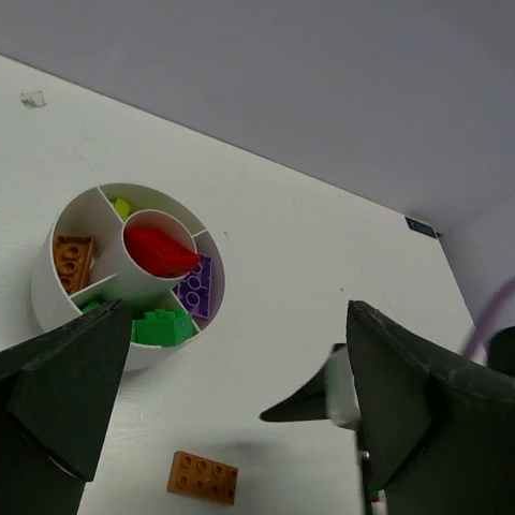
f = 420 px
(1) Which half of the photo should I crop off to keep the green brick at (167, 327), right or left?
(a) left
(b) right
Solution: (b)
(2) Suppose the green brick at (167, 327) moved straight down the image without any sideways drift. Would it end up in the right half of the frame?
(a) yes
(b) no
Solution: (b)
